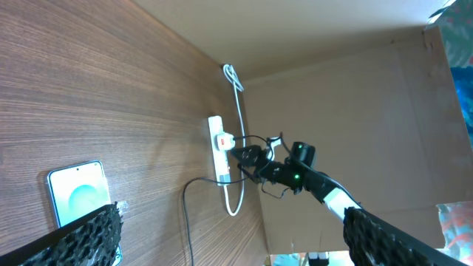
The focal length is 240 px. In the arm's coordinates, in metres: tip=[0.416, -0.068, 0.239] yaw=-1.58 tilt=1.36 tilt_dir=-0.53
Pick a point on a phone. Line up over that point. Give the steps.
Phone: pixel (77, 184)
Spot straight below the gripper: left of the picture
Gap right in the picture ≈ 0.092 m
Gap up in the picture ≈ 0.080 m
Picture right, in the arm's axes = (cos(yaw), sin(yaw)) = (cos(-1.58), sin(-1.58)) = (-0.009, -1.000)
Picture up, in the arm's axes = (-sin(yaw), cos(yaw)) = (1.000, -0.009)
Move = gap right · picture right + gap up · picture up = 0.092 · (-0.009, -1.000) + 0.080 · (1.000, -0.009) = (0.079, -0.093) m
Goal = tip + move = (0.416, -0.068) + (0.079, -0.093) = (0.495, -0.161) m
Length of the move = √(0.079² + (-0.093)²) = 0.122 m
Lined up to begin with (within 0.02 m)? 0.122 ≥ 0.02, so no
